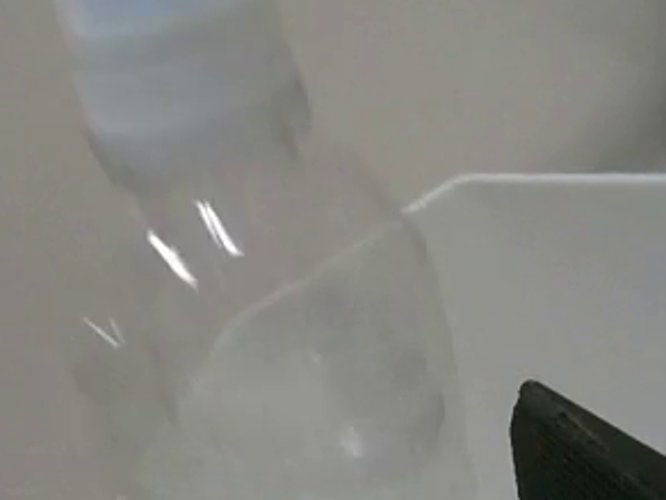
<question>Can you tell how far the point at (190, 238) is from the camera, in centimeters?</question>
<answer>53cm or so.</answer>
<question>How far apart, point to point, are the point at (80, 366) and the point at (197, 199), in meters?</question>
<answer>Estimated: 0.13m.</answer>
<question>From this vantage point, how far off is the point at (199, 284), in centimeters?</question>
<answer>Its depth is about 55cm.</answer>
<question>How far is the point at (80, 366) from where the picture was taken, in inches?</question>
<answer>That's 21in.</answer>
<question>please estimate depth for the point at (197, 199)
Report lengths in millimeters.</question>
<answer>Estimated at 526mm.</answer>
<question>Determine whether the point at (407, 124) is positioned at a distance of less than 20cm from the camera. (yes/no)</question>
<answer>no</answer>
